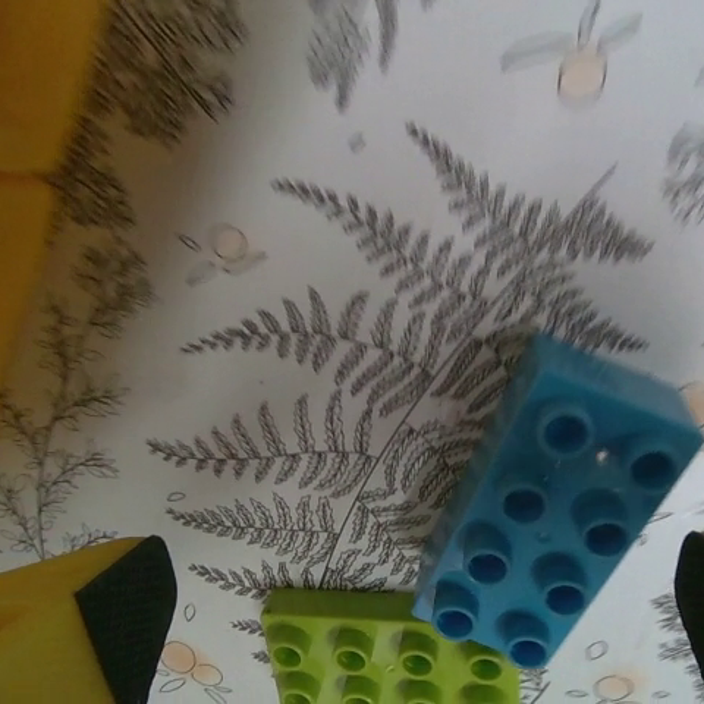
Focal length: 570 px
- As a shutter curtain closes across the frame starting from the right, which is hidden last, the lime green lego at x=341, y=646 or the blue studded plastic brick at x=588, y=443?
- the lime green lego
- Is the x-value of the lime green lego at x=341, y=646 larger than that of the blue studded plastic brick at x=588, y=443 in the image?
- no
